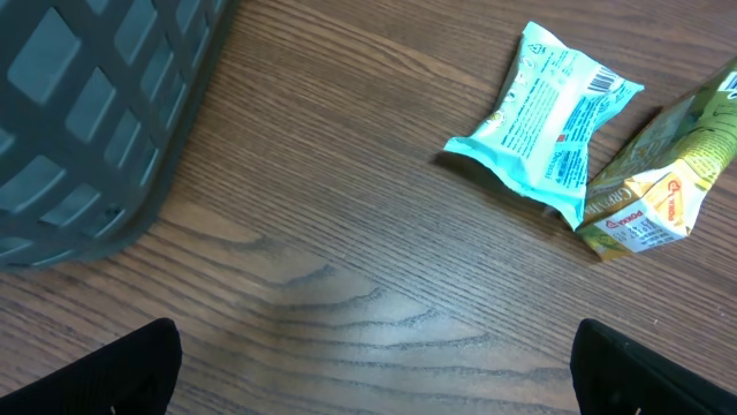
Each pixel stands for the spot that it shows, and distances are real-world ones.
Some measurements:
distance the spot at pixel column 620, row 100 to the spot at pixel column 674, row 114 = 30 mm.
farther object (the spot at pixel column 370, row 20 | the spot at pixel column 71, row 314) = The spot at pixel column 370, row 20.
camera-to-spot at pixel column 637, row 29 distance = 290 mm.
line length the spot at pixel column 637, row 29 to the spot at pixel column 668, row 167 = 181 mm.
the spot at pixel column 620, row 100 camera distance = 229 mm.
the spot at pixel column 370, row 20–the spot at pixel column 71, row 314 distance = 255 mm.
